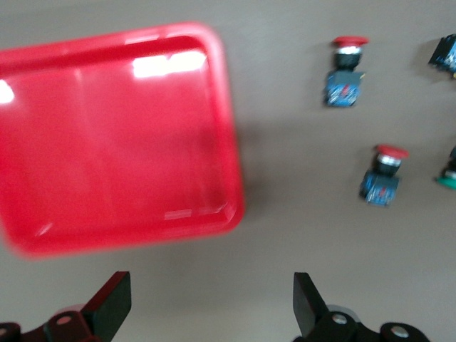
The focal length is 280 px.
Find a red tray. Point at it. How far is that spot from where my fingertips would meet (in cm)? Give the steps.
Where the fingertips would meet: at (212, 278), depth ≈ 16.4 cm
Red tray: at (119, 151), depth ≈ 37.2 cm
Ahead = object depth - fingertip depth = 37.2 - 16.4 = 20.8 cm
Right of the fingertips ≈ -14.0 cm
Down from the fingertips ≈ -9.3 cm
Straight-line distance = √(ahead² + right² + down²) = √(20.8² + (-14.0)² + (-9.3)²) = 26.7 cm
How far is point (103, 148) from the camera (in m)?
0.37
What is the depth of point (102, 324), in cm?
11.8
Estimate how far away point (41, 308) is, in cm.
44.9
